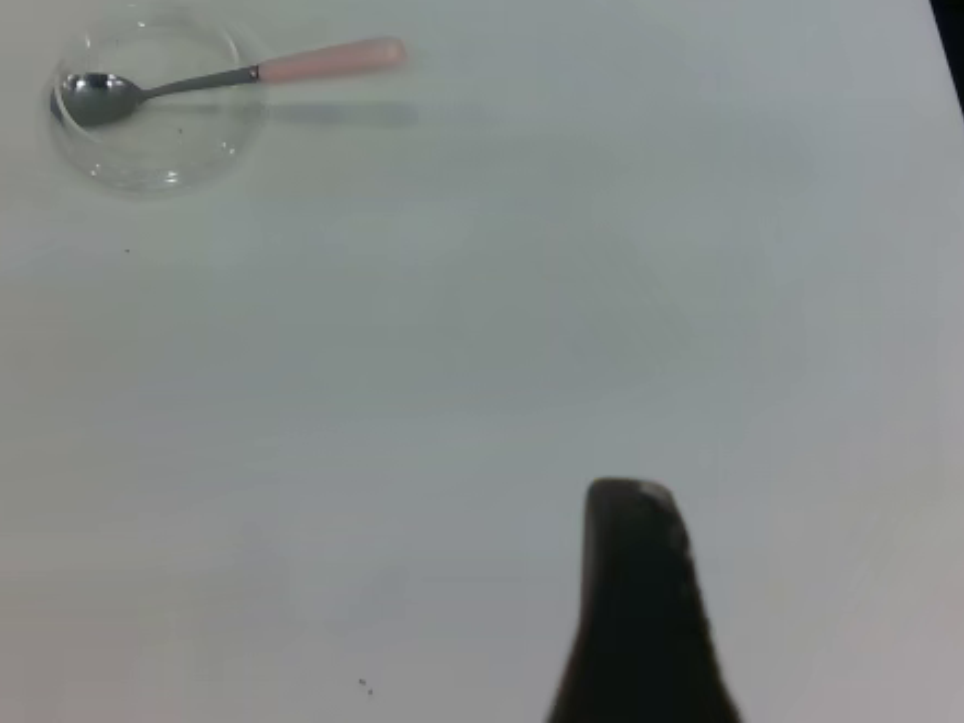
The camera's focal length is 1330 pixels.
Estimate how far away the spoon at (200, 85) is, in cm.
53.7
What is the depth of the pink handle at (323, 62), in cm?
56.1
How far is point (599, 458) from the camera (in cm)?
47.0
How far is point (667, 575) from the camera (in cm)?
10.7
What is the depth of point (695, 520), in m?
0.459
